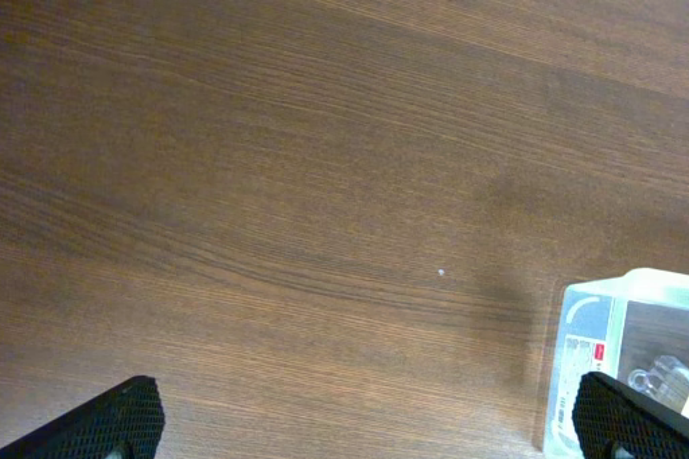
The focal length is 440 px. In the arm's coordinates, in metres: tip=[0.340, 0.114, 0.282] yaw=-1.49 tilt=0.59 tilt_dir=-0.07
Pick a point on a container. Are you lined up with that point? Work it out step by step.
Container: pixel (641, 316)
Spot straight below the gripper: (337, 324)
Gap right in the image ≈ 0.290 m
Gap up in the image ≈ 0.009 m
Image right, in the arm's axes = (cos(yaw), sin(yaw)) = (cos(-1.49), sin(-1.49)) = (0.081, -0.997)
Image up, in the arm's axes = (-sin(yaw), cos(yaw)) = (0.997, 0.081)
Move = gap right × image right + gap up × image up = 0.290 × (0.081, -0.997) + 0.009 × (0.997, 0.081) = (0.032, -0.288) m
Target = tip + move = (0.340, 0.114) + (0.032, -0.288) = (0.372, -0.174) m
Distance to move = √(0.032² + (-0.288)²) = 0.290 m
Lined up (within 0.02 m)? 0.290 ≥ 0.02, so no
